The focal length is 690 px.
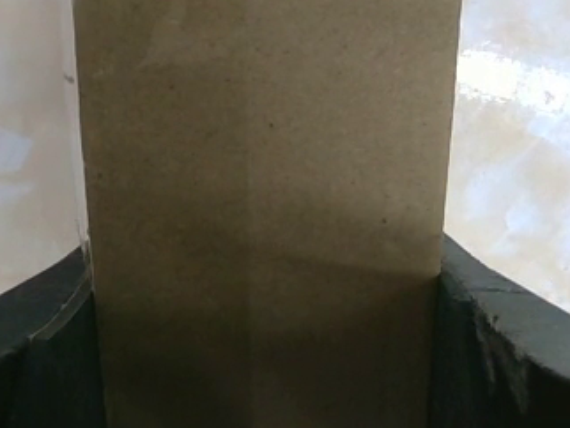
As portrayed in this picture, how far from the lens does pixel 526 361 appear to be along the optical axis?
74 millimetres

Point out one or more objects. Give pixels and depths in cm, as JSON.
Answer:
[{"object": "taped cardboard", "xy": [268, 101], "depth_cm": 9.1}]

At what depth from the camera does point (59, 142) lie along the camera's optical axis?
0.611 feet

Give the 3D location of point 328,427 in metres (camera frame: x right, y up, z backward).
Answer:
(0.007, -0.033, -0.112)

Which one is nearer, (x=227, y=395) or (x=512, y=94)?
(x=227, y=395)

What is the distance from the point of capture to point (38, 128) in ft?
0.605

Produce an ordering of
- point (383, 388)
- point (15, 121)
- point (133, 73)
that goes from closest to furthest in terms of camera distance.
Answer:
point (133, 73) < point (383, 388) < point (15, 121)

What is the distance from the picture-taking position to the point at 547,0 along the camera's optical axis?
179 millimetres

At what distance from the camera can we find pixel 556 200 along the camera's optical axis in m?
0.201

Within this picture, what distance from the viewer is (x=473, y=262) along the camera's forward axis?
11.3 centimetres

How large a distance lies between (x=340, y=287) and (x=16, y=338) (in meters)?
0.045

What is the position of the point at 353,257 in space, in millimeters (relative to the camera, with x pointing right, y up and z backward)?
(10, -6, -101)

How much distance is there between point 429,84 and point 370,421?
0.054 m

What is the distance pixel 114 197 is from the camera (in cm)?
9.5

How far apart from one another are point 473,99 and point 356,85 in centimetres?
10.6

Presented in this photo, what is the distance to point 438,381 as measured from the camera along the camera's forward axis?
0.356ft

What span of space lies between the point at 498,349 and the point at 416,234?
0.97 inches
